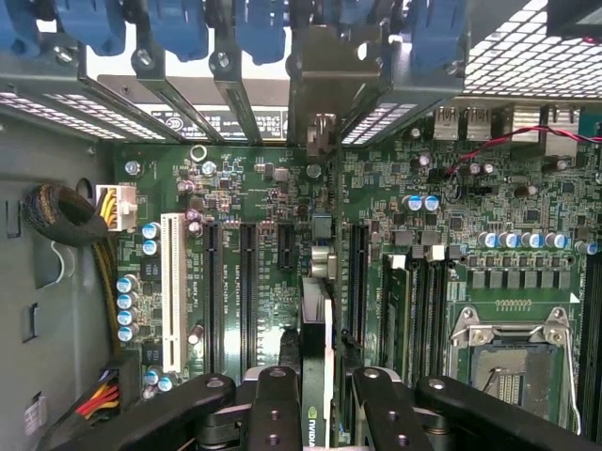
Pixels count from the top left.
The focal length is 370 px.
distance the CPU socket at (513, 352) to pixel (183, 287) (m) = 0.196
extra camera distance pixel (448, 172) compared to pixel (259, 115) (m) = 0.064
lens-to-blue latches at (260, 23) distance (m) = 0.084
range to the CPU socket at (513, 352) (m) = 0.219
